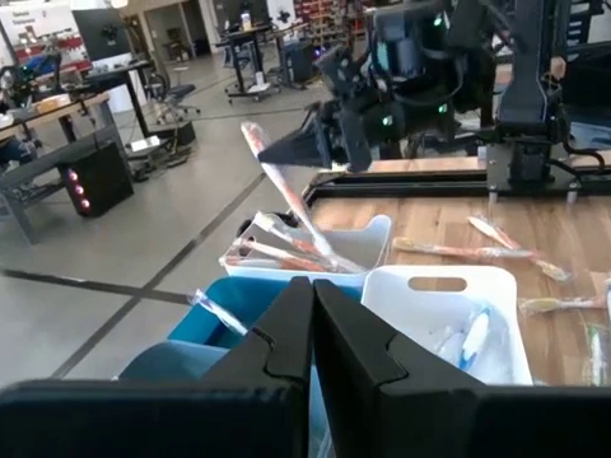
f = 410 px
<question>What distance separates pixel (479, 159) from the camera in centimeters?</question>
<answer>81</answer>
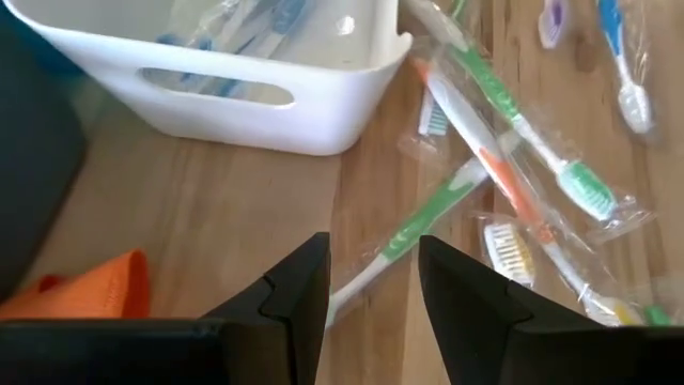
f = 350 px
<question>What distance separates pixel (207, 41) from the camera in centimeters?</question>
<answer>17</answer>
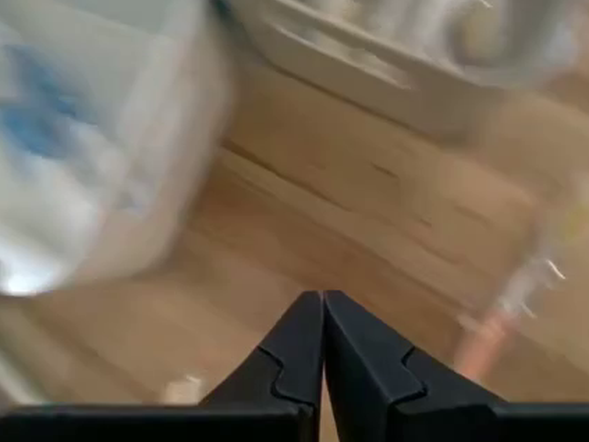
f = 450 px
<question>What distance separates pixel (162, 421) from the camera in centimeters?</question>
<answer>3</answer>
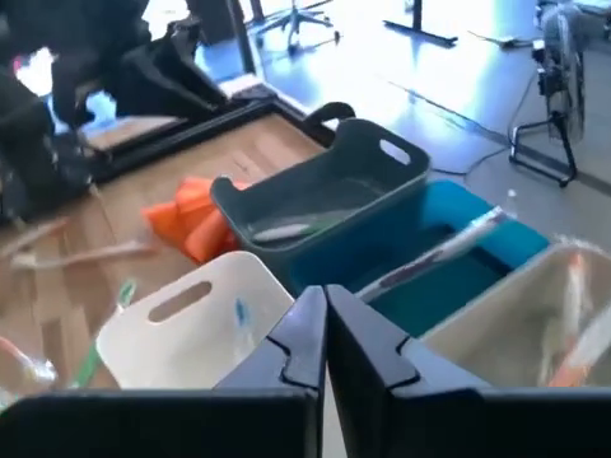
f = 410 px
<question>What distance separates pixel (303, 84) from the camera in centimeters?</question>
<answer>275</answer>
